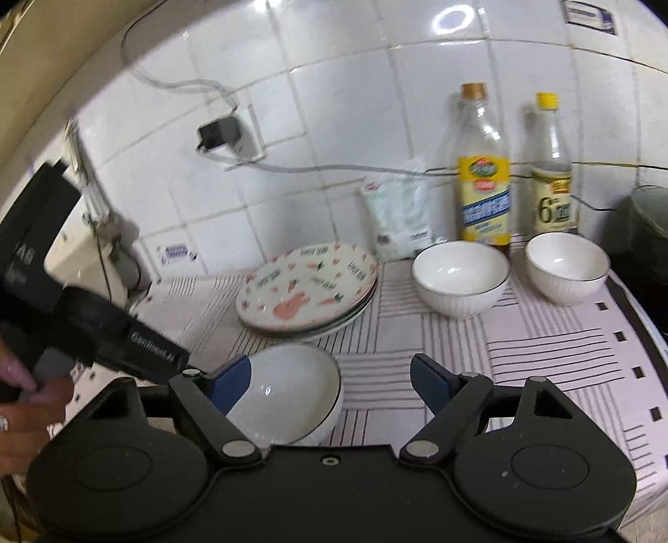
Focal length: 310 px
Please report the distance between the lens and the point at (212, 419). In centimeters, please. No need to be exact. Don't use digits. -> seven centimetres
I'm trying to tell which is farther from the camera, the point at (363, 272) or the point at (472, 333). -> the point at (363, 272)
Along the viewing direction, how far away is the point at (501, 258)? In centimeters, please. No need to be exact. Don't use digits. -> thirty-four centimetres
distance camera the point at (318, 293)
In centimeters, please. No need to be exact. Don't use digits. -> forty-four centimetres
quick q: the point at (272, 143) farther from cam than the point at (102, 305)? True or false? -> true
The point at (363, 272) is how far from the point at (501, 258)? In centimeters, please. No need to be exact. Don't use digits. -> nineteen centimetres
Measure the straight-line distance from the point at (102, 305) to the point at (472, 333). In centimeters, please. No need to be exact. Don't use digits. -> thirty-five centimetres
